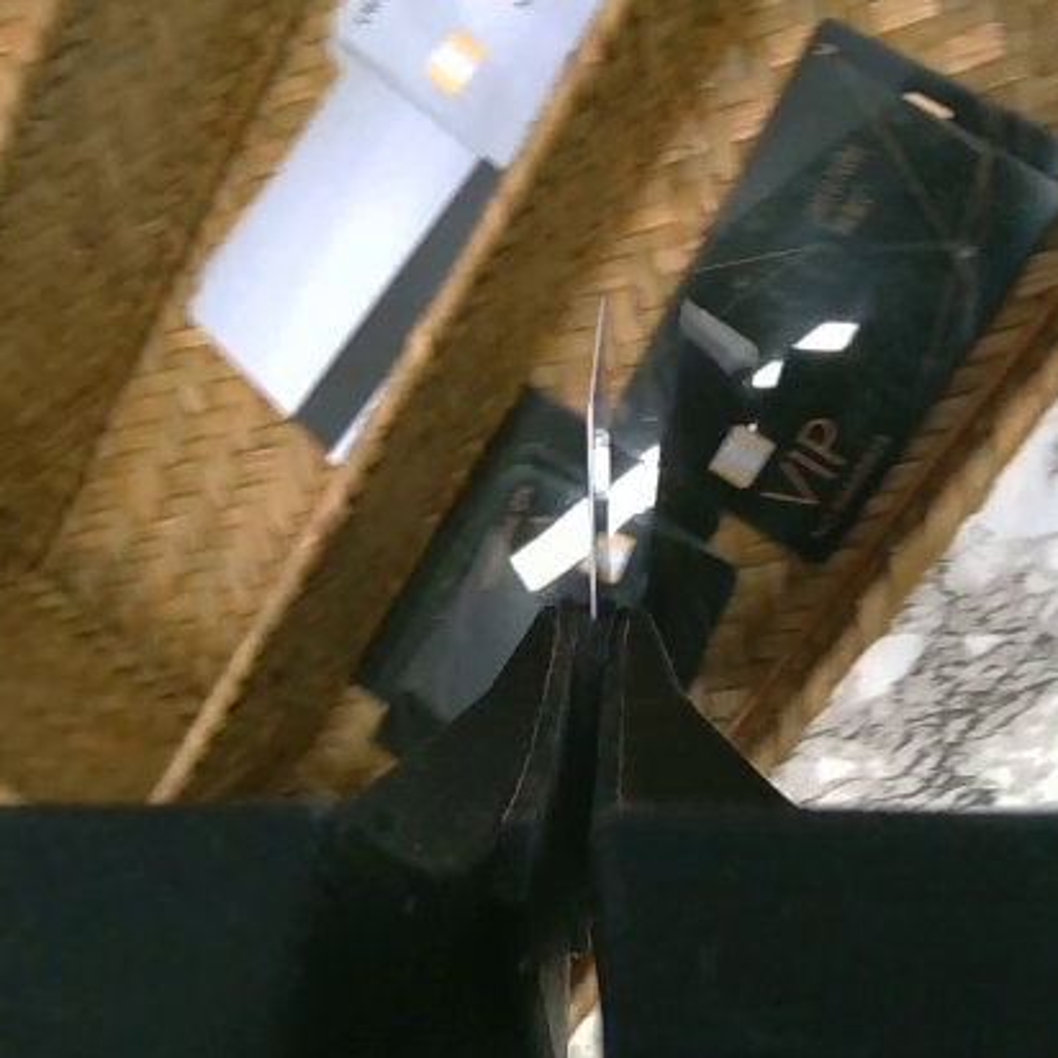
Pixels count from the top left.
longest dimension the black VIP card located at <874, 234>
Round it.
approximately 4 inches
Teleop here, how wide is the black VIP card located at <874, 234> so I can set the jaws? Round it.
approximately 2 inches
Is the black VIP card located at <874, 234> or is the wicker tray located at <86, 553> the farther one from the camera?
the wicker tray
